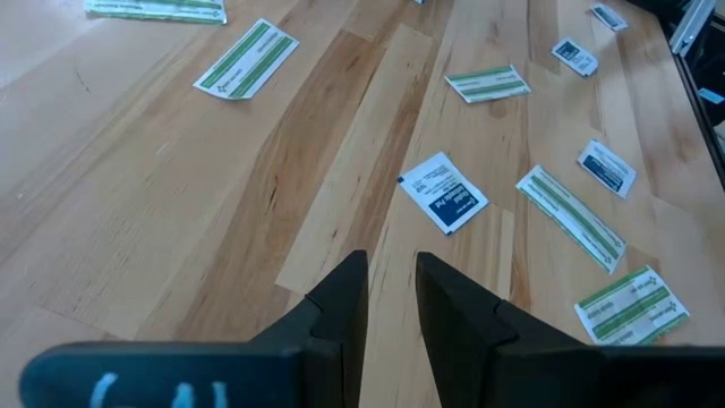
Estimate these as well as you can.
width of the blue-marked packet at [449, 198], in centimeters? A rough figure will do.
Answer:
~5 centimeters
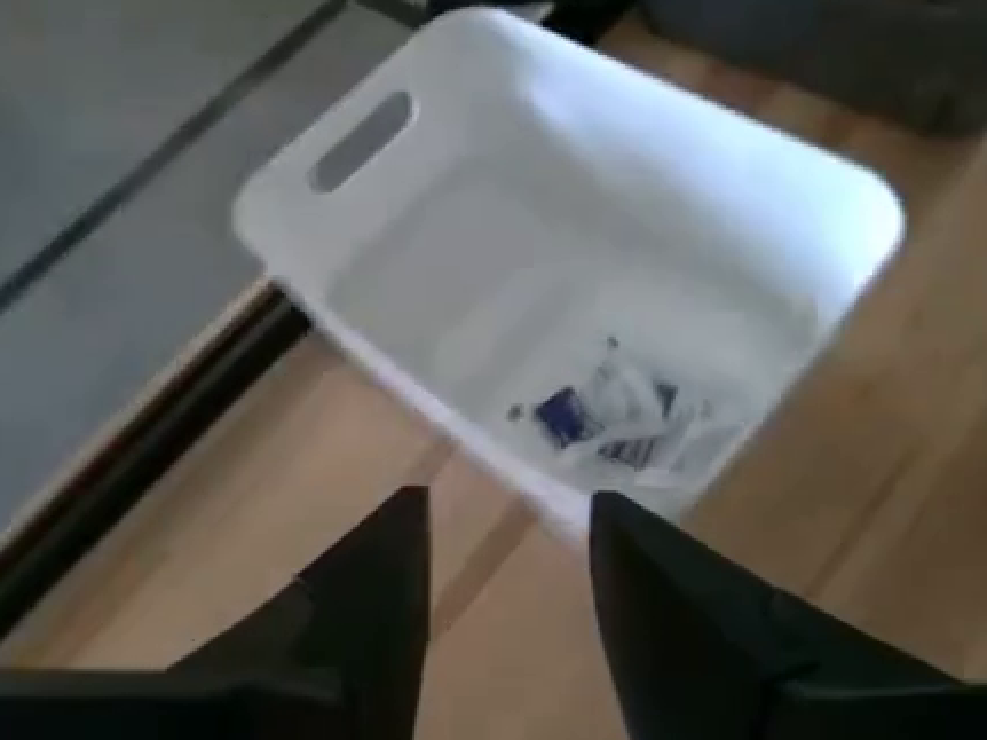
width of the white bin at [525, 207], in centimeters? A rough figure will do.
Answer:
~14 centimeters
